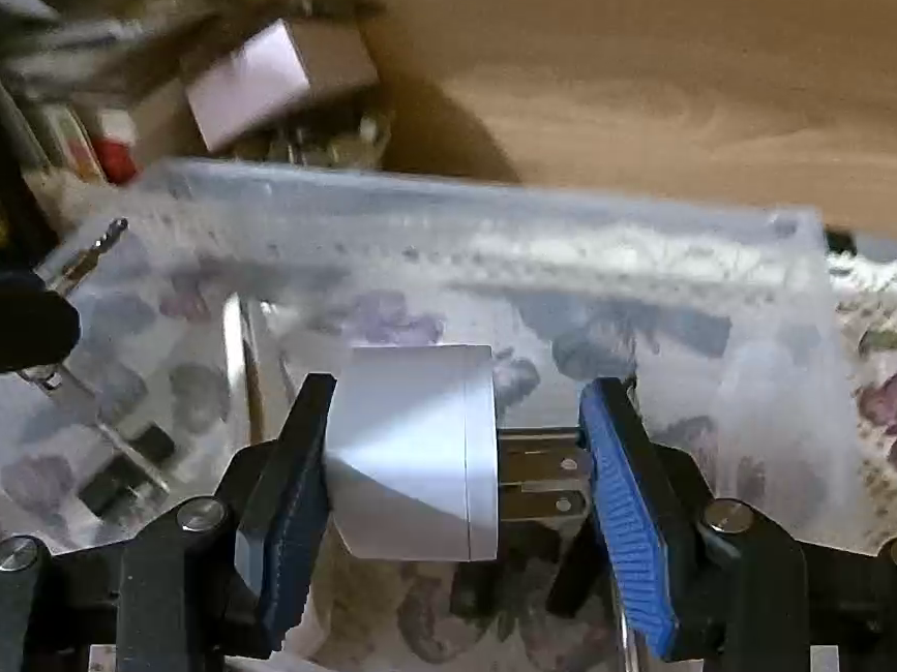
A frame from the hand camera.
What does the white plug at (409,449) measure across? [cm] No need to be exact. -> about 3 cm
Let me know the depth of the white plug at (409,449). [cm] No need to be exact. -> about 10 cm
